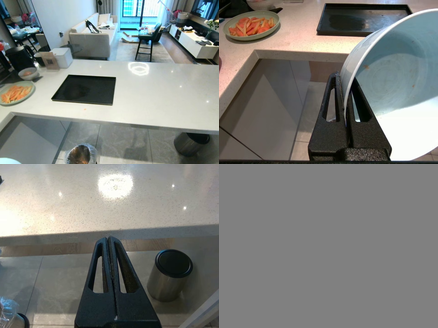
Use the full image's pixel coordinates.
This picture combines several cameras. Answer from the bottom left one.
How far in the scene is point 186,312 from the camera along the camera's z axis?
1.046 meters

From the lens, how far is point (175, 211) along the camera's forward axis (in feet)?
1.393

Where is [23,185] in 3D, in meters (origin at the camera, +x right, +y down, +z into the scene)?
(-0.321, -0.226, 0.577)

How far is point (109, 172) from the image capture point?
0.597 metres

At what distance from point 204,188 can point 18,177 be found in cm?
66.6

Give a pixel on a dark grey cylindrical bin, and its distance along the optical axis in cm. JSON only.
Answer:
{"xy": [171, 274], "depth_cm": 90.0}

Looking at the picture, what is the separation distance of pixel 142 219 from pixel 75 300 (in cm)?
88.8

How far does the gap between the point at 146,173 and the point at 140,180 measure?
0.162ft

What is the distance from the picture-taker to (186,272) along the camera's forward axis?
905mm

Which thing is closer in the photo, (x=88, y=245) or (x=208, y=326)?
(x=208, y=326)

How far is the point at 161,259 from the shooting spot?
966 millimetres

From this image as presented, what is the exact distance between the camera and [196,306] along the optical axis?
3.201 feet

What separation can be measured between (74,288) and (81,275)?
0.109 m

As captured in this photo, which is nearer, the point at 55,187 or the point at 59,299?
the point at 55,187

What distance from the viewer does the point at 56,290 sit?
45.57 inches

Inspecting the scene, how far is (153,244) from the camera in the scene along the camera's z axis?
1.426 m

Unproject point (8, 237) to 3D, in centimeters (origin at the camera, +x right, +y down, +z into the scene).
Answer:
(-26.4, -2.2, 39.9)

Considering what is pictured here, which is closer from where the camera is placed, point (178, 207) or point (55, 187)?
point (178, 207)
